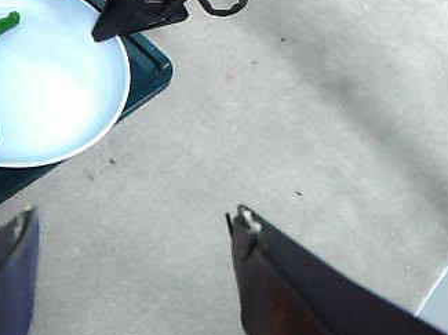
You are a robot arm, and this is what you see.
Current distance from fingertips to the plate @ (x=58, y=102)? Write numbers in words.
Forty-two centimetres
